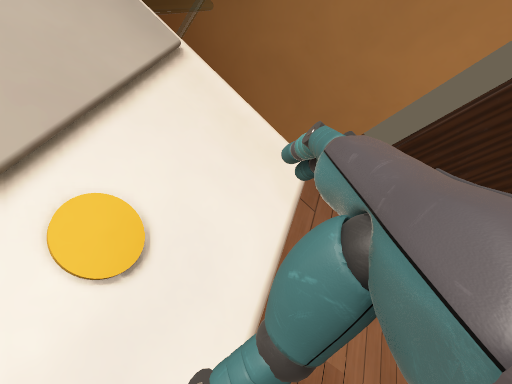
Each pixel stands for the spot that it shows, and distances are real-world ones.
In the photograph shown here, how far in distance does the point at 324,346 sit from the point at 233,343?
0.687 ft

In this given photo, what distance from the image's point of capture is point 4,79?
0.23 m

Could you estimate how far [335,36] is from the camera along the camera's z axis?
130.6 cm

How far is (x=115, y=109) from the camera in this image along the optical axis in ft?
0.97

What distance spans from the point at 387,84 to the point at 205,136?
4.157 ft

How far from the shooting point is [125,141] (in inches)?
11.36

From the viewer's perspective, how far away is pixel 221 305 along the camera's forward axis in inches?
11.06

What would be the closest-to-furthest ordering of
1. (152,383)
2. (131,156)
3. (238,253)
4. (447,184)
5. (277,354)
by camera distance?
(447,184) → (277,354) → (152,383) → (131,156) → (238,253)

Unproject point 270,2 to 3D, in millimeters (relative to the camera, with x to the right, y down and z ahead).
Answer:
(61, -795, 1298)

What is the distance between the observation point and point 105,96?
0.28 meters

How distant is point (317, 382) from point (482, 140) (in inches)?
49.75

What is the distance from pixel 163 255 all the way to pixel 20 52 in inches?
7.92

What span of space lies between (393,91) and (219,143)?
4.169ft

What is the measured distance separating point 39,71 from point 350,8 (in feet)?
4.19

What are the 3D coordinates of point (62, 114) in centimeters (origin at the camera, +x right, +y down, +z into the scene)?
(-15.7, -6.3, 25.0)

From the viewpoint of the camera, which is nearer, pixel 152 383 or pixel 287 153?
pixel 287 153

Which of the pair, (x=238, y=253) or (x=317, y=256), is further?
(x=238, y=253)

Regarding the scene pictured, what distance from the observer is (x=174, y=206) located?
0.960 feet

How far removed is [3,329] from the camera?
18.5 centimetres

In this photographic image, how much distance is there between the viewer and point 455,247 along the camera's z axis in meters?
0.06

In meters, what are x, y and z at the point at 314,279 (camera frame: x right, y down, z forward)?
(0.016, 0.023, 0.083)

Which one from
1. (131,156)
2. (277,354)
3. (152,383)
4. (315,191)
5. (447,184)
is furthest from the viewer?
(315,191)

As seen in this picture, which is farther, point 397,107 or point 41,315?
point 397,107
